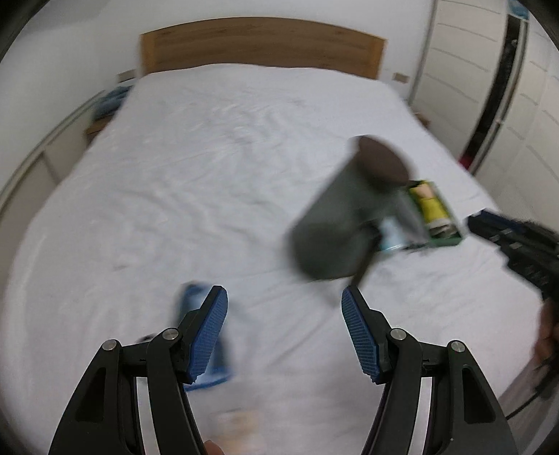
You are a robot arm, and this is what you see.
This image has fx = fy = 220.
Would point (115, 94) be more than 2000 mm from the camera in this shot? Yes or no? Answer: no
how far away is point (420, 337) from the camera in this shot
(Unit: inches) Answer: 11.6 in
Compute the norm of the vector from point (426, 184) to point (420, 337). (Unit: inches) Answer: 16.4 in
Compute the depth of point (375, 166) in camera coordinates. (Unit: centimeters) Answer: 21.2 cm
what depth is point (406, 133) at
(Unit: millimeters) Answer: 808 mm
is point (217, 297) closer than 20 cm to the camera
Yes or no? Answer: yes
